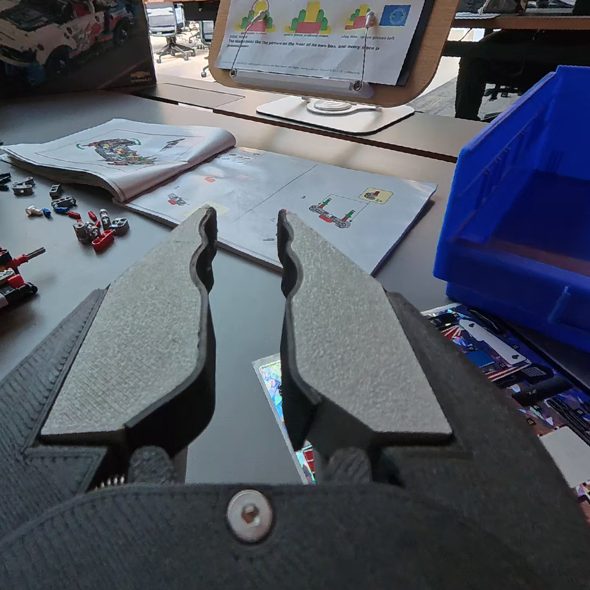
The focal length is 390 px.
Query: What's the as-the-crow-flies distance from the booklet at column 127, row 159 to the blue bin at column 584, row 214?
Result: ~18.3 in
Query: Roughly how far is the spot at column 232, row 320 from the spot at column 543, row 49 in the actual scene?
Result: ~64.8 in
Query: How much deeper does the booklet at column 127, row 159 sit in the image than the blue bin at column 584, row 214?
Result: ~2.4 in
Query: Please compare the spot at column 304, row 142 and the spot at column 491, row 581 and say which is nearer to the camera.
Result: the spot at column 491, row 581
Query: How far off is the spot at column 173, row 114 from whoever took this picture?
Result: ~24.1 in
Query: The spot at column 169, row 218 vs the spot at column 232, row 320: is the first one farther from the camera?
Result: yes
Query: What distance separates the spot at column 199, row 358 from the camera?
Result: ~3.0 in
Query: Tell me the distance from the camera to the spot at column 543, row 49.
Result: ~52.8 in
